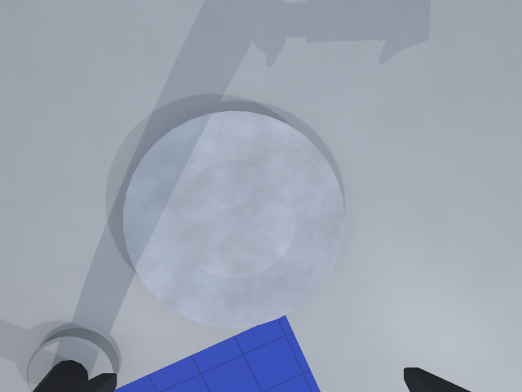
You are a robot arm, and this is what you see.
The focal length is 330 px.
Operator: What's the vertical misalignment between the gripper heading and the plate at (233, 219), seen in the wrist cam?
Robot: 1.3cm up.
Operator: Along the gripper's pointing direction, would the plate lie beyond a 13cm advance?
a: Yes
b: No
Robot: a
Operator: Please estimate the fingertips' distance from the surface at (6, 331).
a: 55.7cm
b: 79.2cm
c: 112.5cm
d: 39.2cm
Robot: d
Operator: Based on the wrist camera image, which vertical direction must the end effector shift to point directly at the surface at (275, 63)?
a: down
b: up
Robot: b
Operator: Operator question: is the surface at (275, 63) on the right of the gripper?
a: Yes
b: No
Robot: a
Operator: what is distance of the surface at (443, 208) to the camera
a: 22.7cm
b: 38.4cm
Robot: b
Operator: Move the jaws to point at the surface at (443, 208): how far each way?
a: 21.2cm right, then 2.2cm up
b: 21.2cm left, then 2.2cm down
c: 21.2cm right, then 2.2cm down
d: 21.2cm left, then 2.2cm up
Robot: a
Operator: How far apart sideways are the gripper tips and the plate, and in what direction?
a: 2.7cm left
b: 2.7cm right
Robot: a
